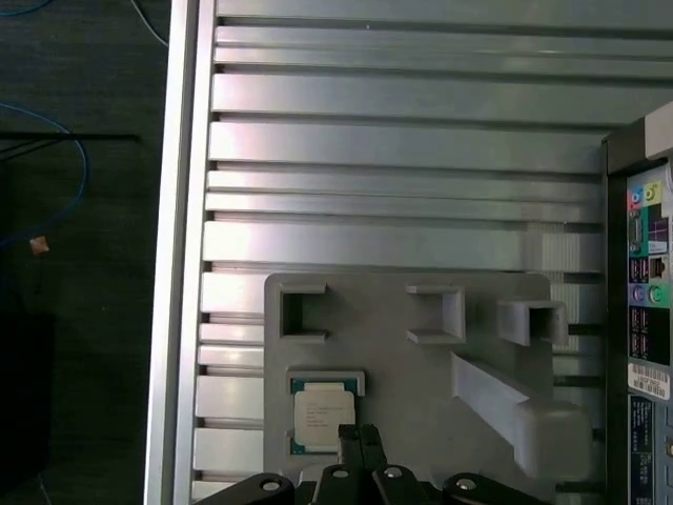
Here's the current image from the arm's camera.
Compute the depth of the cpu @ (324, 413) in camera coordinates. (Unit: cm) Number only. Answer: 29.5
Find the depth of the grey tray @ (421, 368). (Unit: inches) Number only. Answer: 12.3
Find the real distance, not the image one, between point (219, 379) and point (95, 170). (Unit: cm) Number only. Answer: 112.9
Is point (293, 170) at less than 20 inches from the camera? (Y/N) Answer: Y.
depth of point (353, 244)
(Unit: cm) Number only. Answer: 32.3
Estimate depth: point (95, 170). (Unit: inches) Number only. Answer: 47.2
